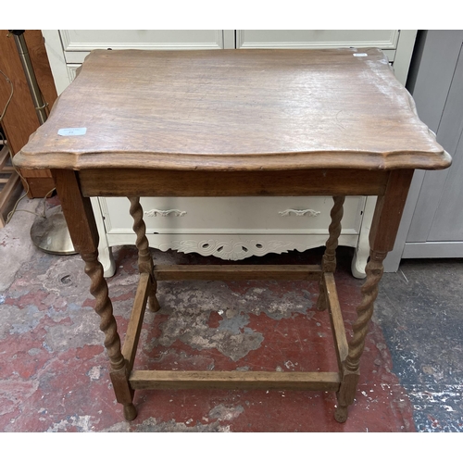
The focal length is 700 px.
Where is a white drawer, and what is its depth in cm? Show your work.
Pixel: (232, 215)
Endpoints: (103, 215), (360, 215)
Span in pixels = 360 − 103 = 257 px
Real span ≈ 63.8 cm
Depth = focal length × real span / span in pixels = 700 × 63.8 / 257 = 173.8 cm
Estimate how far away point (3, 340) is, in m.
1.676
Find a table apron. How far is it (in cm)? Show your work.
Pixel: (230, 181)
Endpoints: (80, 181), (388, 179)
Span in pixels = √((388 − 80)² + (181 − 179)²) = 308 px
Real span ≈ 53.4 cm
Depth = focal length × real span / span in pixels = 700 × 53.4 / 308 = 121.4 cm
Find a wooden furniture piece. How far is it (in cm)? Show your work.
Pixel: (233, 156)
Endpoints: (18, 164), (448, 164)
Span in pixels = 448 − 18 = 430 px
Real span ≈ 76.6 cm
Depth = focal length × real span / span in pixels = 700 × 76.6 / 430 = 124.7 cm
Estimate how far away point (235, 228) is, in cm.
175.4
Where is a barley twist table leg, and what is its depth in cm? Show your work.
Pixel: (358, 334)
Endpoints: (340, 421), (379, 253)
Span in pixels = √((379 − 340)² + (421 − 253)²) = 172 px
Real span ≈ 34.0 cm
Depth = focal length × real span / span in pixels = 700 × 34.0 / 172 = 138.4 cm
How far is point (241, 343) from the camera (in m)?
1.658
